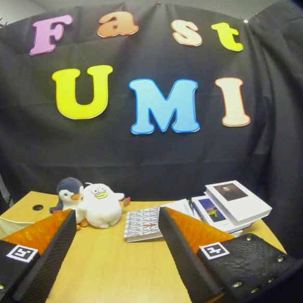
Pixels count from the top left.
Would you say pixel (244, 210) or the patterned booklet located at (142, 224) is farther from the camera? I'd go with the patterned booklet located at (142, 224).
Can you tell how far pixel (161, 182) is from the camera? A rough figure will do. Looks like 92 cm.
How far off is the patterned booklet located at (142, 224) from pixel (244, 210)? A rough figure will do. Around 36 cm, point to point.
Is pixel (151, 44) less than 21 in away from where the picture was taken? No
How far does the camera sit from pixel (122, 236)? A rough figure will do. 53 cm, roughly.
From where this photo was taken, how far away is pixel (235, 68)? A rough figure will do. 79 cm from the camera.
